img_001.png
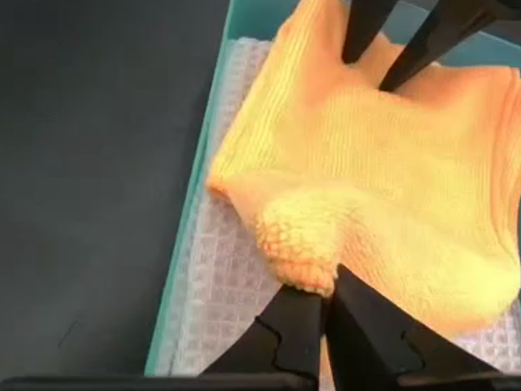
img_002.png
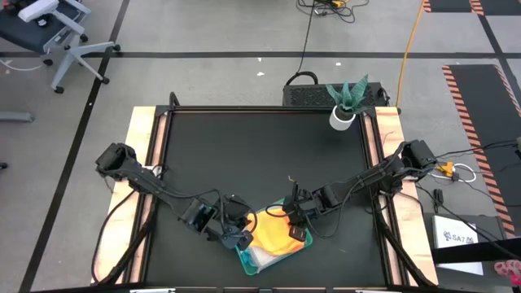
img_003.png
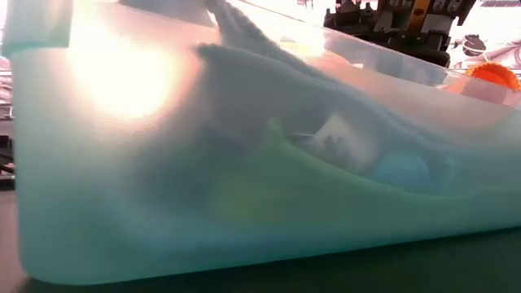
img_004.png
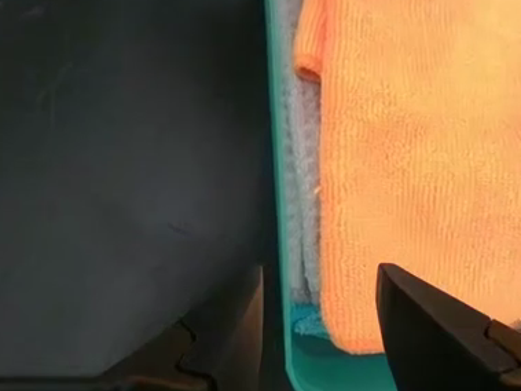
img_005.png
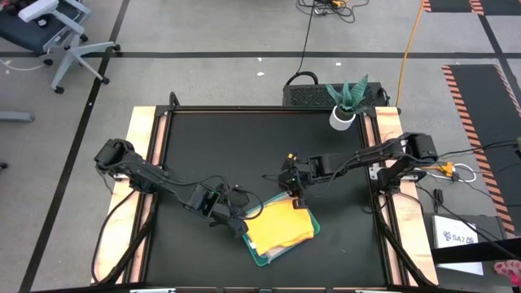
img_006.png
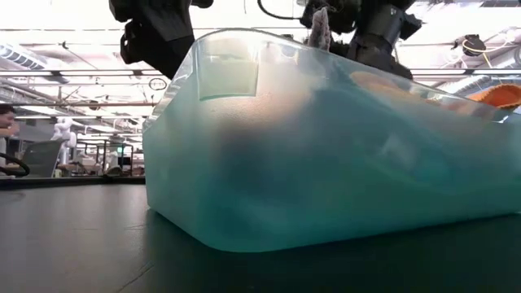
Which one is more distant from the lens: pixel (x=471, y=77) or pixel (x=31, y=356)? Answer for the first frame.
pixel (x=471, y=77)

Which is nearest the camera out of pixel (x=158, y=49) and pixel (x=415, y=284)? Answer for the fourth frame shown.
pixel (x=415, y=284)

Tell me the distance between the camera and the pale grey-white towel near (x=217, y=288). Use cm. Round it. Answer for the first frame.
21 cm

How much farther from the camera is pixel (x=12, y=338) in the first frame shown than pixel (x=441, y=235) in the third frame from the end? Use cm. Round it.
5 cm

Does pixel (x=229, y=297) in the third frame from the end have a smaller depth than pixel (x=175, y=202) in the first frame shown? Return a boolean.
true

